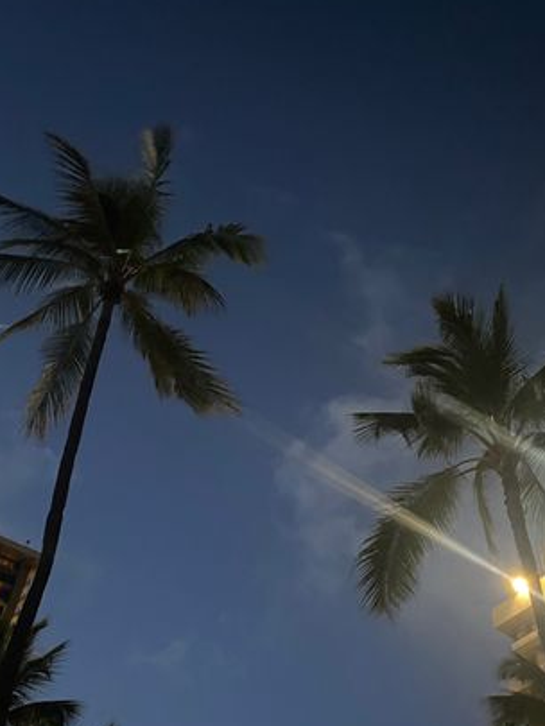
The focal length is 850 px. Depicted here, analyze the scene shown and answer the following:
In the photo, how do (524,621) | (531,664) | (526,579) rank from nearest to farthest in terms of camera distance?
(526,579), (531,664), (524,621)

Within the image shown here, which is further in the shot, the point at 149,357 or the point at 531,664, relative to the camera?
the point at 531,664

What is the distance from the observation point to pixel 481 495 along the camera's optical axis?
18.4 meters

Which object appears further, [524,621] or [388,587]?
[524,621]

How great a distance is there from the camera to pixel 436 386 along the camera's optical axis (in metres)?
18.6

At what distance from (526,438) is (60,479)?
9.55 metres

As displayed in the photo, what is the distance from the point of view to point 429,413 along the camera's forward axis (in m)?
18.3

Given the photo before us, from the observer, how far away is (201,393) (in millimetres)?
18407

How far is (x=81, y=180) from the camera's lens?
17.9 m

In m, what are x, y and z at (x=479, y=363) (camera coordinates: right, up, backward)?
(4.46, 0.00, -18.13)

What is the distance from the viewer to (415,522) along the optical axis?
1708 centimetres

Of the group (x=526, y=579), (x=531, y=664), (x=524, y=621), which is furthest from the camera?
(x=524, y=621)

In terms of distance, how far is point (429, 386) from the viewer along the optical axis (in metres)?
18.7

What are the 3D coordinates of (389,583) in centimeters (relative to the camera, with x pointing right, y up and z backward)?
(232, -436, -1646)

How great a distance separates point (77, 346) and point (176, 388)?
2.33 m

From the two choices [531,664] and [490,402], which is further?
[531,664]

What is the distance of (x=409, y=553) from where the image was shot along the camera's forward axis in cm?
1676

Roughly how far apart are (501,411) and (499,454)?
92cm

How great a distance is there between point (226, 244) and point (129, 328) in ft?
9.27

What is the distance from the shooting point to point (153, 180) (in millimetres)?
19352

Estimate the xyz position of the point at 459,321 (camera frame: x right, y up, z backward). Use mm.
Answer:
(4107, 900, -18554)

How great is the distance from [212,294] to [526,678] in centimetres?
1466

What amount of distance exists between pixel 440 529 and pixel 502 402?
3.07 m
